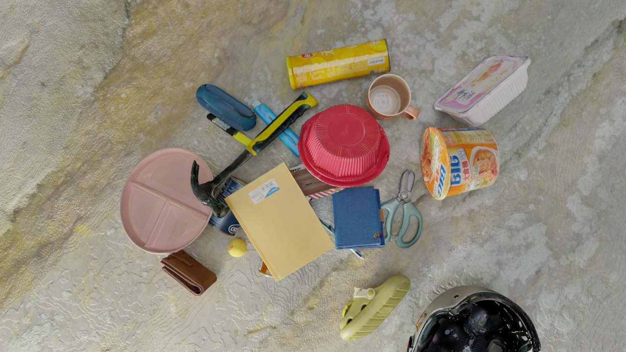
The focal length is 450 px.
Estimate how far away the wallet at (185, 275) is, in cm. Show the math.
Edges: (167, 256), (209, 287)
Physical span across the view ≈ 10.9 cm
Span in pixels = √((209 - 167)² + (287 - 256)²) = 52 px
Distance from the camera = focal length × physical span / span in pixels = 450 × 10.9 / 52 = 94.3 cm
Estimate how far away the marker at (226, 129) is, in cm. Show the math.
Edges: (207, 114), (249, 143)
Physical span across the view ≈ 11.2 cm
Span in pixels = √((249 - 207)² + (143 - 114)²) = 51 px
Distance from the camera = focal length × physical span / span in pixels = 450 × 11.2 / 51 = 98.8 cm
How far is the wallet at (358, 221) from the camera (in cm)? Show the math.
Edges: (358, 186), (358, 248)
Physical span across the view ≈ 13.0 cm
Span in pixels = 248 - 186 = 62 px
Distance from the camera = focal length × physical span / span in pixels = 450 × 13.0 / 62 = 94.4 cm
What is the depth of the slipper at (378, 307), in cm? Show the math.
Edges: (399, 274), (343, 340)
Physical span across the view ≈ 18.4 cm
Span in pixels = √((399 - 343)² + (340 - 274)²) = 87 px
Distance from the camera = focal length × physical span / span in pixels = 450 × 18.4 / 87 = 95.2 cm
